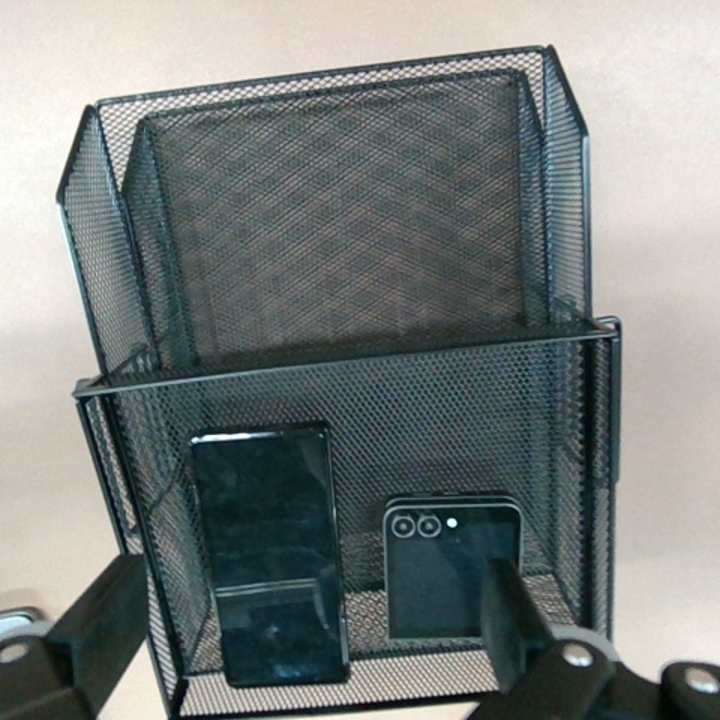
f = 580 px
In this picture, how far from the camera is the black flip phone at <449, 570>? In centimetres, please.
Approximately 30.3 centimetres
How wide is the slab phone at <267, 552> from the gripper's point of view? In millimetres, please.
Approximately 72 millimetres
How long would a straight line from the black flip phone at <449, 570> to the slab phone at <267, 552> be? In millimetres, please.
Approximately 98 millimetres
